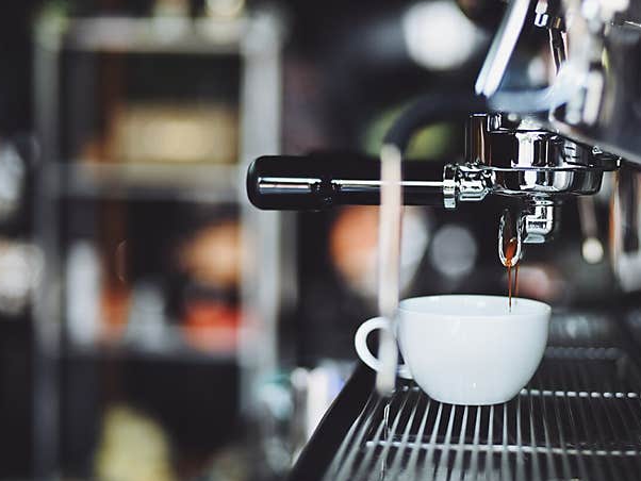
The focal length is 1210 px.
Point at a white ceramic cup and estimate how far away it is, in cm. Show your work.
Pixel: (465, 345)
Edges: (355, 343), (544, 347)
Apparent size = sqrt((544 - 355)^2 + (347 - 343)^2) = 189 px
Actual size ≈ 11.5 cm
Distance from the camera = focal length * actual size / apparent size = 1210 * 11.5 / 189 = 73.6 cm
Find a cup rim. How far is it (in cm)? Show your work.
Pixel: (524, 302)
Edges: (399, 304), (552, 309)
Apparent size = sqrt((552 - 399)^2 + (309 - 304)^2) = 153 px
Actual size ≈ 10.0 cm
Distance from the camera = focal length * actual size / apparent size = 1210 * 10.0 / 153 = 79.1 cm
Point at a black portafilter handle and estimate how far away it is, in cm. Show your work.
Pixel: (334, 182)
Edges: (247, 182), (441, 180)
Apparent size = sqrt((441 - 247)^2 + (182 - 180)^2) = 194 px
Actual size ≈ 12.2 cm
Distance from the camera = focal length * actual size / apparent size = 1210 * 12.2 / 194 = 76.1 cm
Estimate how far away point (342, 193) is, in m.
0.769
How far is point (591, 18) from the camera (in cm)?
66.1
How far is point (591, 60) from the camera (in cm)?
66.1
